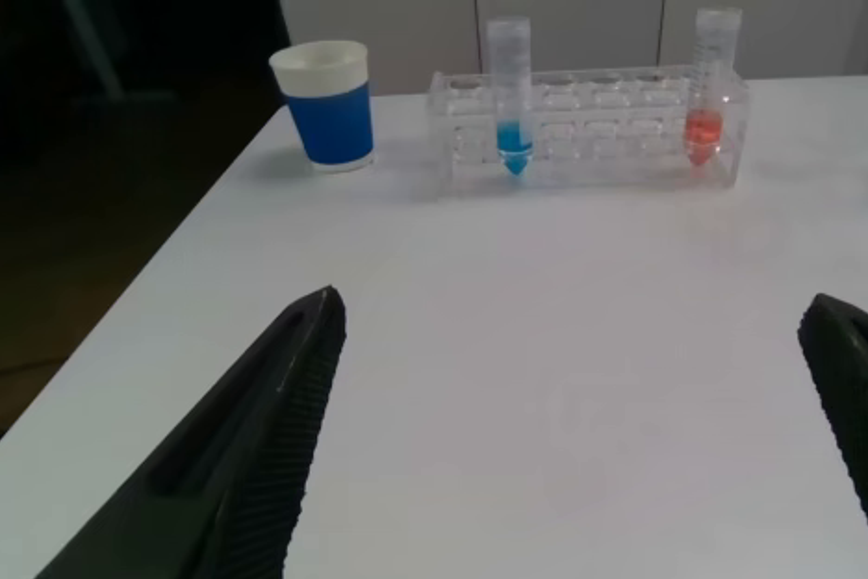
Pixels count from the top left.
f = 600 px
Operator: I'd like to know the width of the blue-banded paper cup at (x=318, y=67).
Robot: roughly 6.2 cm
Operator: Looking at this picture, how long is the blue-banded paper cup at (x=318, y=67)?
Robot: roughly 10.5 cm
